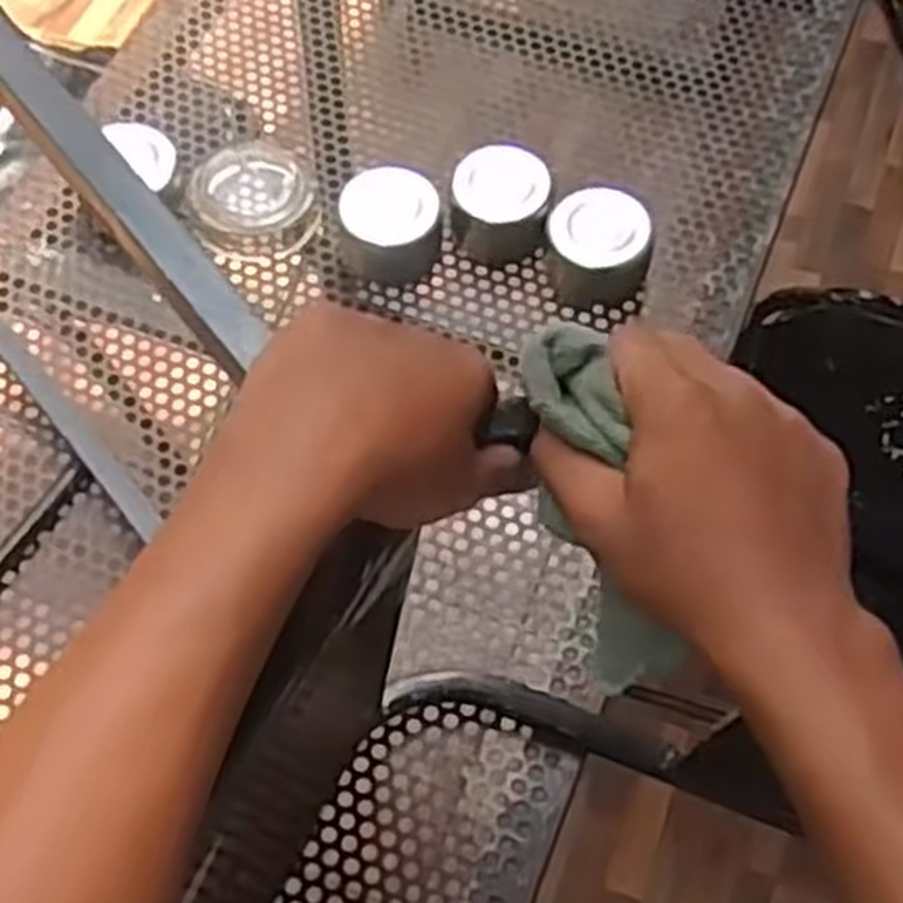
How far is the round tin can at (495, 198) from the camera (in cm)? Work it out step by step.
Endpoints: (500, 144), (500, 267)
Physical size ≈ 9.6 cm
Apparent size = 267 - 144 = 123 px
Focal length ≈ 1170 px
Depth = focal length × physical size / apparent size = 1170 × 9.6 / 123 = 91.3 cm
